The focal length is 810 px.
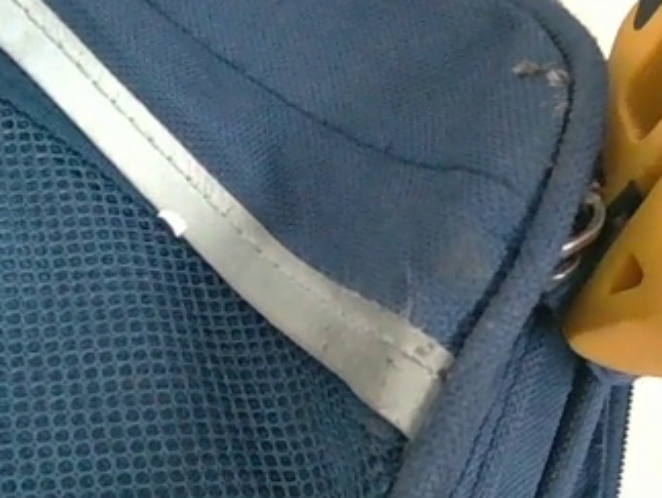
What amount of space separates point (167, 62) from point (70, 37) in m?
0.02

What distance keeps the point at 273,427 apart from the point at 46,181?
0.206ft

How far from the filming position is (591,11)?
31.5 centimetres

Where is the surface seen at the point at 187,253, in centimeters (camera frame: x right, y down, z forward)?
(-2.6, 0.1, 15.0)

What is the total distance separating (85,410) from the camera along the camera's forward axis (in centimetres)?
13.1

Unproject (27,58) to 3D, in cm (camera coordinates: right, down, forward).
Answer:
(-5.5, -3.4, 14.9)

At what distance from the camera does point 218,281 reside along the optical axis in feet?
0.49

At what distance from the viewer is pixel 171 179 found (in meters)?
0.15

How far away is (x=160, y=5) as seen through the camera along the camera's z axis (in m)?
0.15

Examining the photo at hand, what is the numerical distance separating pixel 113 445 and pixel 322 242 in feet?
0.16

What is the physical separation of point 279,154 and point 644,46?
6.4cm

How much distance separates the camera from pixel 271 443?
13.5 centimetres

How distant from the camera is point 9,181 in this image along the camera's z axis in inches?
5.95

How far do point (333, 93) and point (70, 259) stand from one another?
56 millimetres

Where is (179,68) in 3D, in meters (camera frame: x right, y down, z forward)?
(-0.027, -0.032, 0.146)

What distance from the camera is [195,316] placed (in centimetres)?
14.6

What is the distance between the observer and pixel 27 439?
0.13m

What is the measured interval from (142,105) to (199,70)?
0.039 ft
